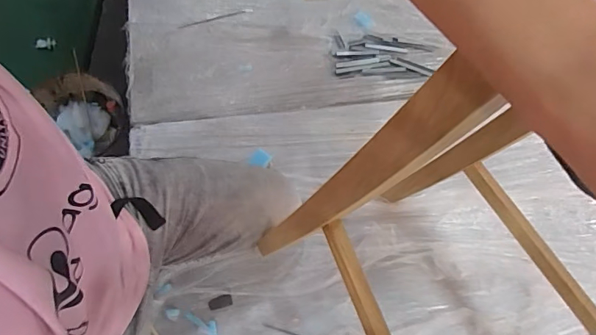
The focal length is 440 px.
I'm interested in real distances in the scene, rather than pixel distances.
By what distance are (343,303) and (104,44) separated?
1437 millimetres

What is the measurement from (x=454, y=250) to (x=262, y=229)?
0.401 m

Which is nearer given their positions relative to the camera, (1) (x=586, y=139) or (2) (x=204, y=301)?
(1) (x=586, y=139)

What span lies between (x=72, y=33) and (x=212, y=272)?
139.6 centimetres

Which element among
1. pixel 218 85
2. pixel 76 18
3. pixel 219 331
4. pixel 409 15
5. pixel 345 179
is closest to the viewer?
pixel 345 179

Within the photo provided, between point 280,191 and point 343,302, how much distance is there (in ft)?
0.819

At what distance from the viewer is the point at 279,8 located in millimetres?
1061

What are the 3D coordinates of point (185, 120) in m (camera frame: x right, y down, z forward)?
(-0.242, -0.100, 0.940)

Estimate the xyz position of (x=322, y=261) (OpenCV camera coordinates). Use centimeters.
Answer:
(4.7, 18.4, 85.2)

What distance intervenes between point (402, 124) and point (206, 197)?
382 millimetres

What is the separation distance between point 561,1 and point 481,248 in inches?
30.58

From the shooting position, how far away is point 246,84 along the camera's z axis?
0.971 meters

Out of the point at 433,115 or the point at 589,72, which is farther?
the point at 433,115

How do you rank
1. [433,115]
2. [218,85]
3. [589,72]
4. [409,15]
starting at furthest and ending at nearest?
[409,15] → [218,85] → [433,115] → [589,72]

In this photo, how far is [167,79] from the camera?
3.162 feet

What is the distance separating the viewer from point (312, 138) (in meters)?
0.946

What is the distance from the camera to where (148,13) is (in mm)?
1035

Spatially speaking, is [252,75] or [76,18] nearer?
[252,75]

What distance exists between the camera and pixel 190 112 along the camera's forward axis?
3.102 ft

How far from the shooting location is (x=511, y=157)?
0.968 m

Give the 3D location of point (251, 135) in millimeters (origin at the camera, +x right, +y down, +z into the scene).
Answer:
(-100, -68, 936)

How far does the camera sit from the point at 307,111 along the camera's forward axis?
0.973 metres

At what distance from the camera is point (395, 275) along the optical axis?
2.824 ft
